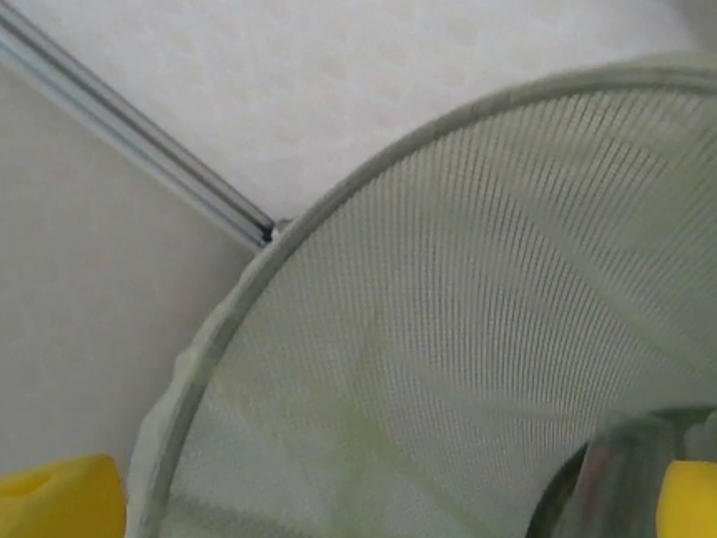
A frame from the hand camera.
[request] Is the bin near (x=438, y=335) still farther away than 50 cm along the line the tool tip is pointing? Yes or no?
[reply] no
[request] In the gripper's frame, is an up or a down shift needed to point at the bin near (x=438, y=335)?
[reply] down
